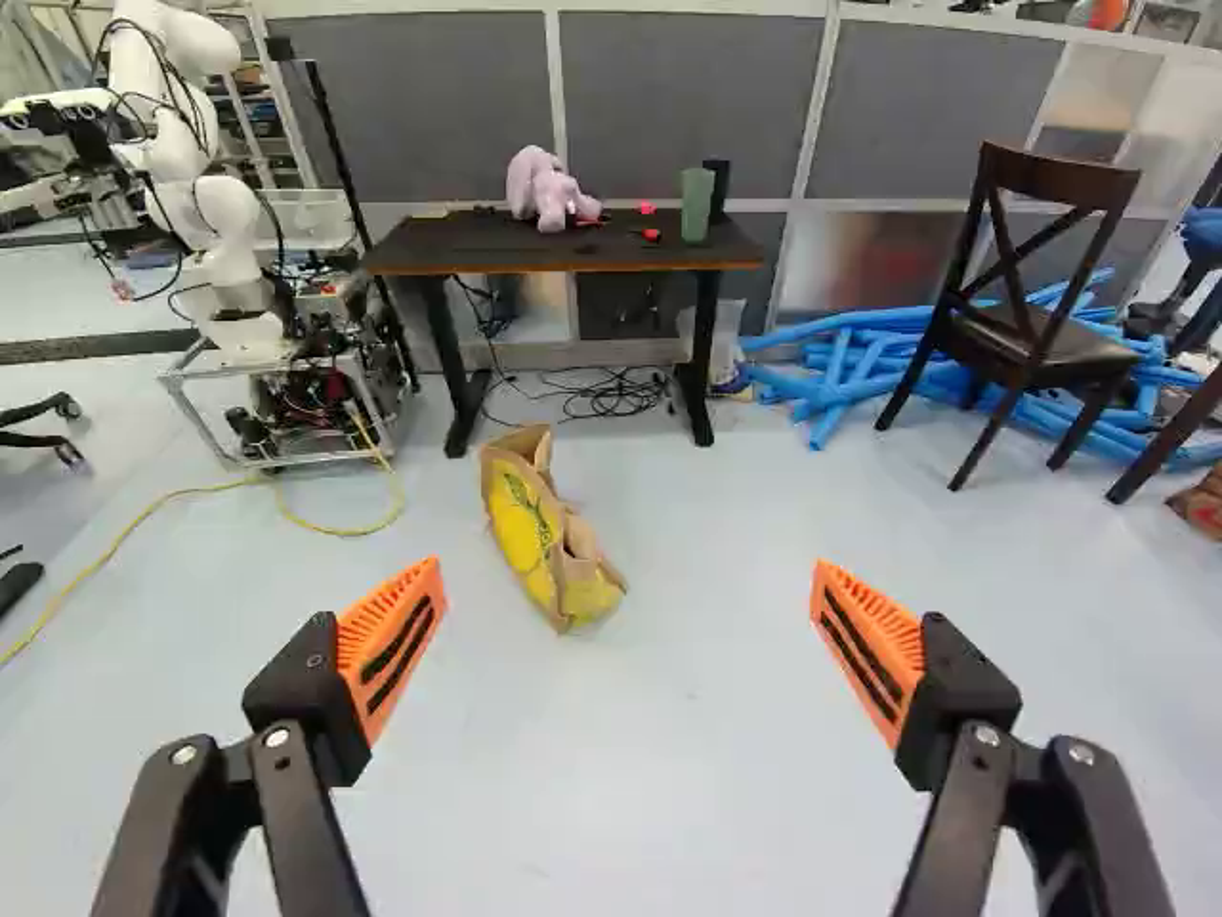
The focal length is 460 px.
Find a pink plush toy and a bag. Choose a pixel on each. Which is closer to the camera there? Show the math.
Pink plush toy: at (541, 191), depth ≈ 136.4 cm
Bag: at (548, 545), depth ≈ 98.1 cm
Depths: 98.1 < 136.4
Answer: bag
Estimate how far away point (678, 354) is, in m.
2.05
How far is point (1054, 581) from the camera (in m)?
1.20
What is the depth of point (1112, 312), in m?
2.02
